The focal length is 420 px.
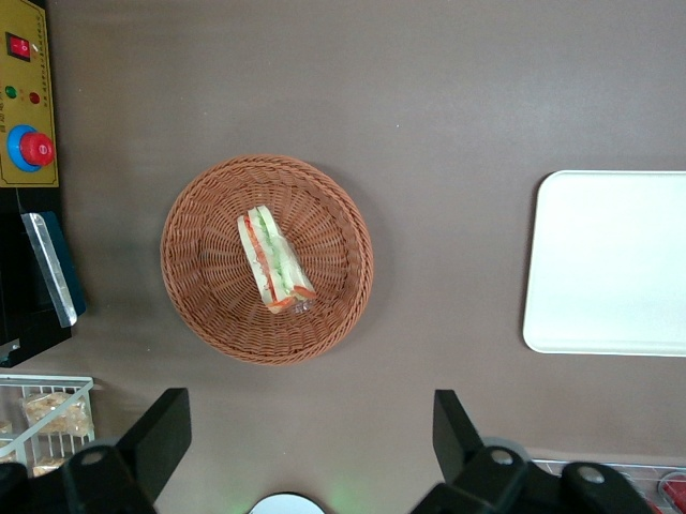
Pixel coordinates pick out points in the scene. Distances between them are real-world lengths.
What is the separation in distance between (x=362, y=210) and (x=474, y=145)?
17.6cm

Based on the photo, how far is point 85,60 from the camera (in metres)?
0.57

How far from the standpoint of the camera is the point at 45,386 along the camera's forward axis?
2.186 feet

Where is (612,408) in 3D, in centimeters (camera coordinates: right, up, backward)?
(41.2, -22.5, -63.7)

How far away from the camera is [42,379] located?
2.229 feet

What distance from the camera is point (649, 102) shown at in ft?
1.77

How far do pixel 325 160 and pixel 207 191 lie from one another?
0.546 feet

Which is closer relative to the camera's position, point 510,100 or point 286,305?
point 286,305

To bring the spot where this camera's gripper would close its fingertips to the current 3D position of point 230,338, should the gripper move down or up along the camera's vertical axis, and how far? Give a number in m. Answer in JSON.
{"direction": "down", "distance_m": 0.060}

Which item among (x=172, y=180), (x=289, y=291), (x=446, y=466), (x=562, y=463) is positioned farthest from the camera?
(x=562, y=463)

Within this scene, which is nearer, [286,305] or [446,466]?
[446,466]

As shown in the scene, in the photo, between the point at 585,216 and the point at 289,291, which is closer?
the point at 289,291

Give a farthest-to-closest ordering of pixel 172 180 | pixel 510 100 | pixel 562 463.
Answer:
pixel 562 463, pixel 172 180, pixel 510 100

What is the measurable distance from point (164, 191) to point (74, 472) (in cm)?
56.7

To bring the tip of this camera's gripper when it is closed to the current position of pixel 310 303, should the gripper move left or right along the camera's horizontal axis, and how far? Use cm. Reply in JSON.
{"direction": "left", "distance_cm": 4.0}

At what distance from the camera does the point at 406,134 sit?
56.6 centimetres

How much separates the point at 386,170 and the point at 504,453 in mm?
506

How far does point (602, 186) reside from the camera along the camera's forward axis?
0.56 metres

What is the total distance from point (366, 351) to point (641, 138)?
1.577 feet

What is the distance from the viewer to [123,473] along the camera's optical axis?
0.10 m

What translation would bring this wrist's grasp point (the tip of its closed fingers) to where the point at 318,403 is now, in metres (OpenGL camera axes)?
(-0.031, -0.174, -0.503)

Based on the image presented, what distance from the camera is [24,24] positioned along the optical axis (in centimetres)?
51.6

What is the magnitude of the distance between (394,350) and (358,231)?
209mm

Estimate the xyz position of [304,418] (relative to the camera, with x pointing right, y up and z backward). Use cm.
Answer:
(-6.7, -25.3, -67.4)

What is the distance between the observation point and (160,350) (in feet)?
2.18

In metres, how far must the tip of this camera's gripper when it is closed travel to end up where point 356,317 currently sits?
0.41

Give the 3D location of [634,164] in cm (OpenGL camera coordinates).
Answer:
(38.8, 13.3, -55.7)
